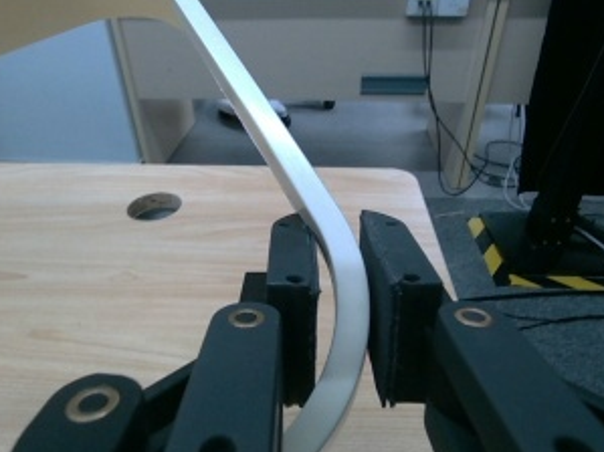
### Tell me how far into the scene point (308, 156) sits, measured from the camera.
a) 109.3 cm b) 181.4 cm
b

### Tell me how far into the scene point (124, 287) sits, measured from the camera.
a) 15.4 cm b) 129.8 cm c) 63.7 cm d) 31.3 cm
d

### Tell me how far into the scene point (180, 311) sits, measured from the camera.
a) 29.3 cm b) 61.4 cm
a

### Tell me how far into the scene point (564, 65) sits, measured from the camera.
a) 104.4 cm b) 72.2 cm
a

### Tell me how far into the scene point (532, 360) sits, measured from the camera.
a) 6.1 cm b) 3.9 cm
a

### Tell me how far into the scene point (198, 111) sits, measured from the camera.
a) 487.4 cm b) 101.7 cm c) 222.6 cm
c

